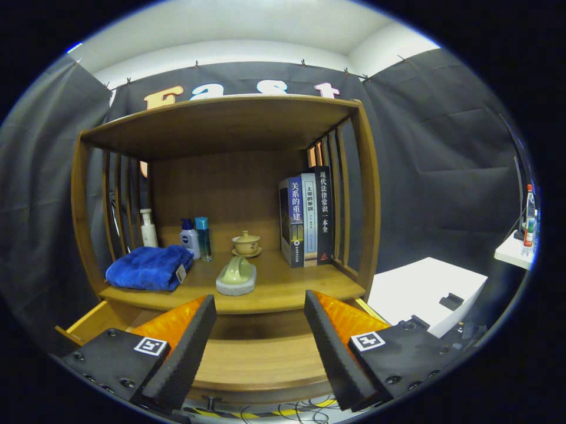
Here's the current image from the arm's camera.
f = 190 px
### the drawer located at 254,360 or the white bottle located at 148,228 nearer to camera
the drawer

### camera to the spot at pixel 242,125 distance pls
I need it in centimeters.
approximately 38.0 cm

### What's the depth of the folded blue towel located at 150,268 in this frame, in centimeters?
approximately 31.0 cm

### Please estimate how far the white bottle located at 148,228 lies from the drawer located at 254,360. I need it in centimeters.
approximately 49.5 cm

### Between the folded blue towel located at 150,268 and the lidded tea cup located at 246,243, how far is it, in centimeters?
approximately 28.4 cm

